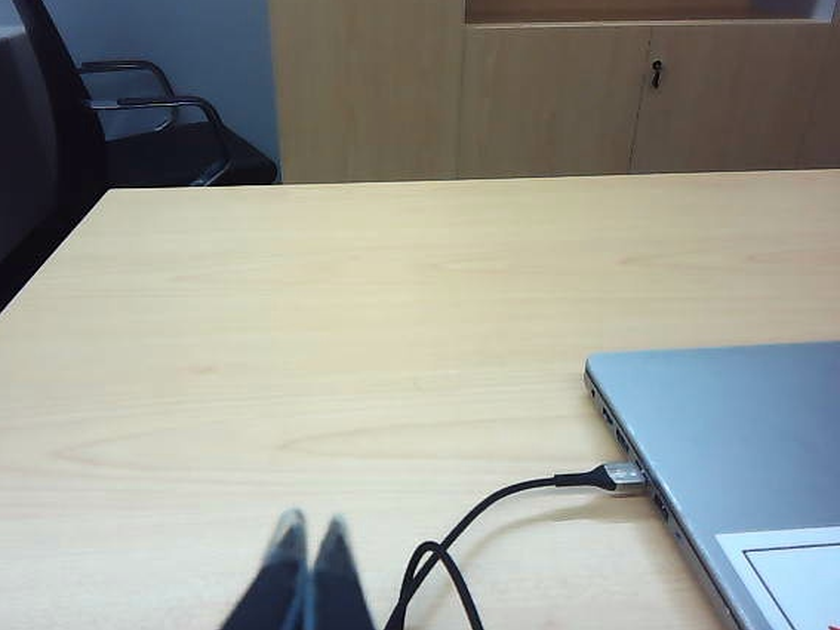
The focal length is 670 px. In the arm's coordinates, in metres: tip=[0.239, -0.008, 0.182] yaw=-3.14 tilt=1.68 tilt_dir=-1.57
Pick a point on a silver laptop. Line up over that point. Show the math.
Silver laptop: pixel (729, 430)
Going straight down, the gripper lands: below the picture
Gap right in the picture ≈ 0.172 m
Gap up in the picture ≈ 0.203 m
Picture right, in the arm's axes = (cos(yaw), sin(yaw)) = (cos(-3.14), sin(-3.14)) = (-1.000, -0.002)
Picture up, in the arm's axes = (-sin(yaw), cos(yaw)) = (0.002, -1.000)
Move = gap right * picture right + gap up * picture up = 0.172 * (-1.000, -0.002) + 0.203 * (0.002, -1.000) = (-0.172, -0.203) m
New position = tip + move = (0.239, -0.008) + (-0.172, -0.203) = (0.067, -0.211) m
Distance to move = sqrt((-0.172)^2 + (-0.203)^2) = 0.266 m
Lined up already (within 0.02 m)? 0.266 >= 0.02, so no
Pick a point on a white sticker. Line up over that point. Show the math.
White sticker: pixel (788, 568)
Going straight down, the gripper lands: below the picture
Gap right in the picture ≈ 0.159 m
Gap up in the picture ≈ 0.123 m
Picture right, in the arm's axes = (cos(yaw), sin(yaw)) = (cos(-3.14), sin(-3.14)) = (-1.000, -0.002)
Picture up, in the arm's axes = (-sin(yaw), cos(yaw)) = (0.002, -1.000)
Move = gap right * picture right + gap up * picture up = 0.159 * (-1.000, -0.002) + 0.123 * (0.002, -1.000) = (-0.159, -0.123) m
New position = tip + move = (0.239, -0.008) + (-0.159, -0.123) = (0.080, -0.131) m
Distance to move = sqrt((-0.159)^2 + (-0.123)^2) = 0.201 m
Lined up already (within 0.02 m)? 0.201 >= 0.02, so no
